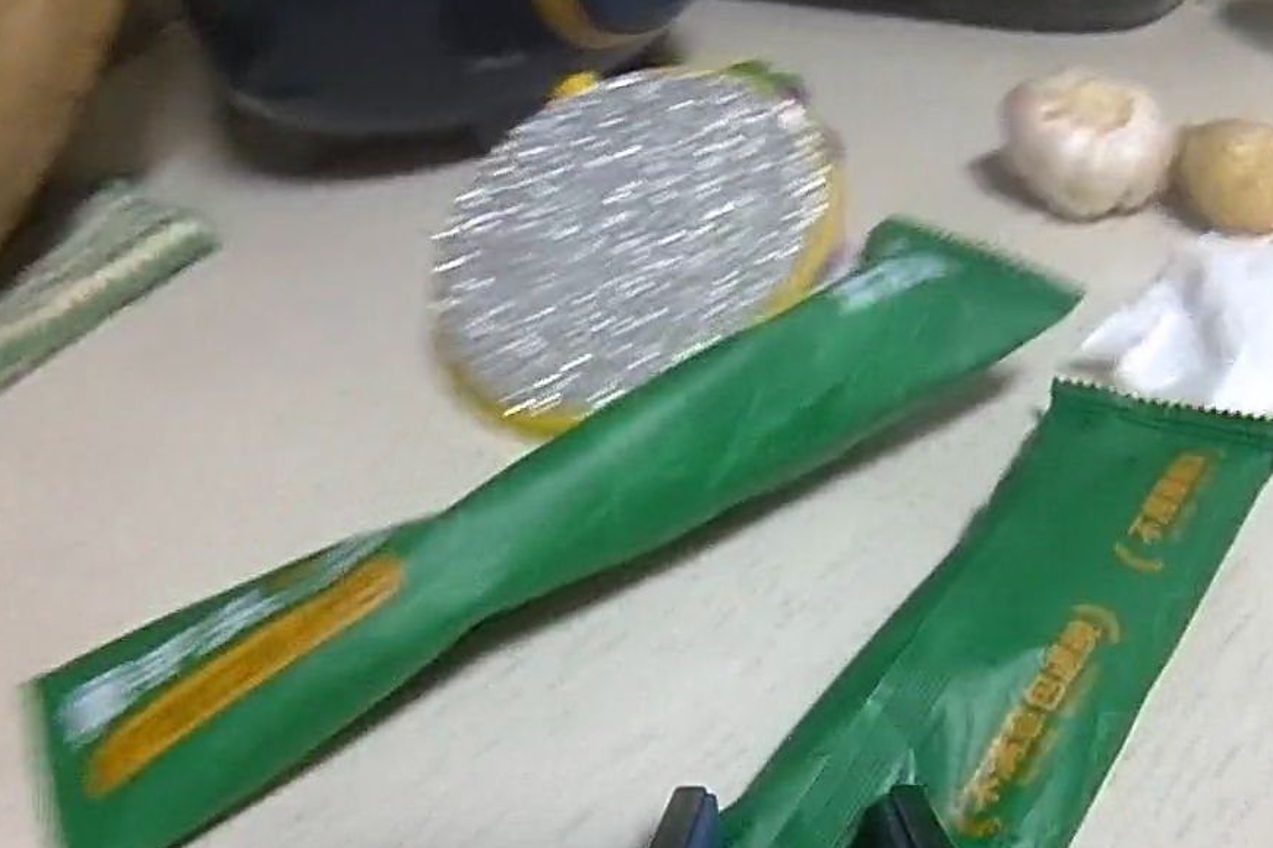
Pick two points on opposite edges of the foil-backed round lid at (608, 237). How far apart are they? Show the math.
Physical size ≈ 11.1 cm
Edge pixels: (436, 332), (816, 123)
Size in pixels = √((816 − 436)² + (332 − 123)²) = 434 px
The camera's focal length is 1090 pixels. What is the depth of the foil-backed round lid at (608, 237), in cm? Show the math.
Distance from the camera = focal length × physical size ÷ size in pixels = 1090 × 11.1 ÷ 434 = 27.9 cm
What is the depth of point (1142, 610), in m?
0.182
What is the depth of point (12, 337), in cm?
30.7
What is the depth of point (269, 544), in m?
0.242
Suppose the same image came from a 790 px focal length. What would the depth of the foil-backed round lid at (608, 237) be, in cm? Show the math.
Distance from the camera = focal length × physical size ÷ size in pixels = 790 × 11.1 ÷ 434 = 20.2 cm
